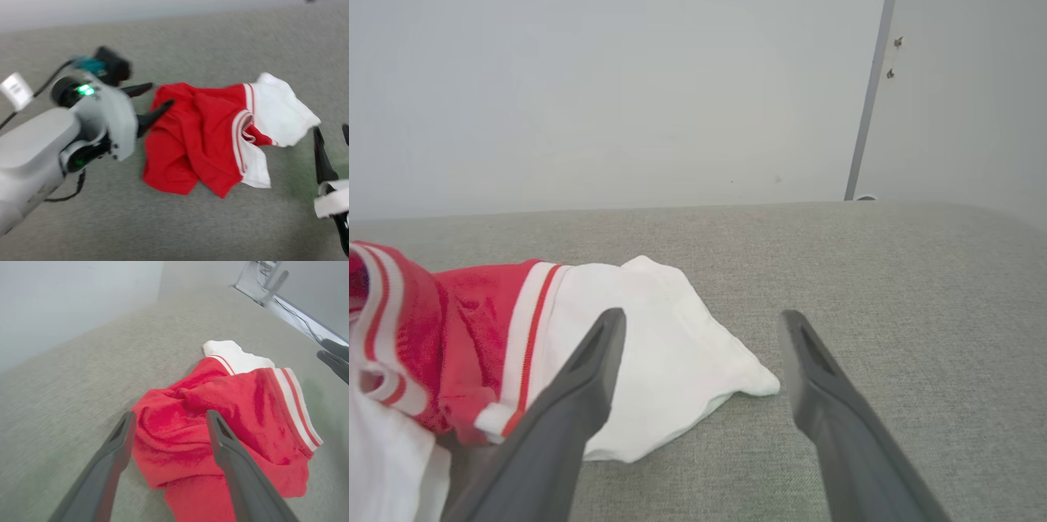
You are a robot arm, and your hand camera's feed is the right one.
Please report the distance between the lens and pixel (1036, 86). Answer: It's about 504 millimeters away.
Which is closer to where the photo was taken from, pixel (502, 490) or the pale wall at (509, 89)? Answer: Pixel (502, 490) is closer.
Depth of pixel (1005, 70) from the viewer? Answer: Looks like 493 millimeters.
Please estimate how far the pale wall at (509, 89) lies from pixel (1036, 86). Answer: roughly 691 millimeters
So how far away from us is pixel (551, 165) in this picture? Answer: Somewhere near 498 millimeters.
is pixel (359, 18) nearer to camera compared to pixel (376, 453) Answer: no
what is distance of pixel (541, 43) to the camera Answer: Depth: 419 millimeters.
